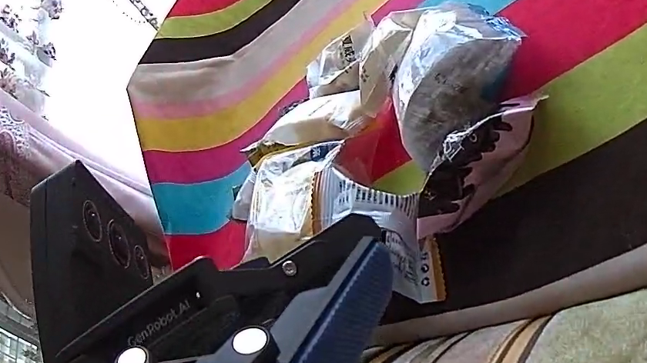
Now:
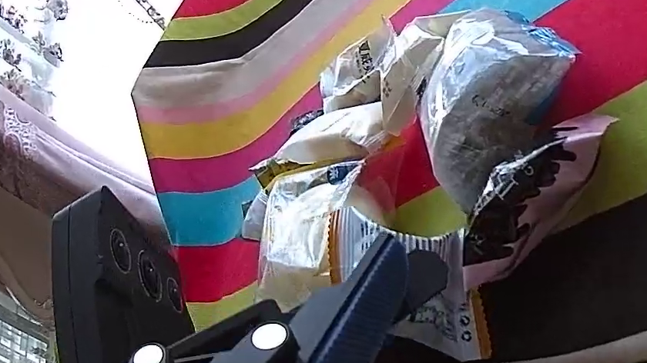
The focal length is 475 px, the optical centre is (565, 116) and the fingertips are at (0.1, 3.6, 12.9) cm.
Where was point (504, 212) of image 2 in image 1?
[453, 173]
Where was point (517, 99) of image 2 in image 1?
[473, 77]
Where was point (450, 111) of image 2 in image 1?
[417, 88]
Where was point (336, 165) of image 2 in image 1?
[319, 145]
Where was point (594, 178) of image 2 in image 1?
[530, 145]
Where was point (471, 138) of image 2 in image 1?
[435, 112]
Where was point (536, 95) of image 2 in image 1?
[489, 74]
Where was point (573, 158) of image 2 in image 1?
[510, 129]
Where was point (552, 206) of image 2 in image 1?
[493, 170]
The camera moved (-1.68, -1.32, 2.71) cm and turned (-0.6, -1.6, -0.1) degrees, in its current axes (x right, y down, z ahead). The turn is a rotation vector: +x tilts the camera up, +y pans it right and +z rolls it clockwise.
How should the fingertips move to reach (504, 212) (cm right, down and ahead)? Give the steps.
Same point in image 1: (453, 173)
Lens distortion: small
Without the rotation = (453, 173) rotated by (0.6, 1.6, 0.1) degrees = (467, 167)
Parallax in y = 167 − 212 = -45 px
Pixels from centre = 167 − 116 = 51 px
Depth = (focal length × move down − pixels from centre × move ahead) ÷ parallax = (475 × (-1.32) − 51 × 2.71) ÷ (-45) = (-627 − 138.21) ÷ (-45) = -765.21 ÷ (-45) = 17.0 cm
Right of the camera = (x − centre x) × depth ÷ focal length = (504 − 565) × 17.0 ÷ 475 = -2.2 cm
Down from the camera = (y − centre y) × depth ÷ focal length = (212 − 116) × 17.0 ÷ 475 = 3.4 cm
Offset = (right, down, depth) − fingertips = (-2.2, 3.4, 17.0) − (0.1, 3.6, 12.9) = (-2.3, -0.2, 4.1) cm
Between the fingers? no
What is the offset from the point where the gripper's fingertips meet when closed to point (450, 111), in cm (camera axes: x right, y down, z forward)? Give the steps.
Same point in image 1: (417, 88)
Lens distortion: small
Without the rotation = (417, 88) rotated by (0.6, 1.6, 0.1) degrees = (431, 83)
Parallax in y = 83 − 111 = -28 px
Pixels from centre = 83 − 116 = -33 px
Depth = (focal length × move down − pixels from centre × move ahead) ÷ parallax = (475 × (-1.32) − (-33) × 2.71) ÷ (-28) = (-627 − (-89.43)) ÷ (-28) = -537.57 ÷ (-28) = 19.2 cm
Right of the camera = (x − centre x) × depth ÷ focal length = (450 − 565) × 19.2 ÷ 475 = -4.6 cm
Down from the camera = (y − centre y) × depth ÷ focal length = (111 − 116) × 19.2 ÷ 475 = -0.2 cm
Offset = (right, down, depth) − fingertips = (-4.6, -0.2, 19.2) − (0.1, 3.6, 12.9) = (-4.7, -3.8, 6.3) cm
Between the fingers? no
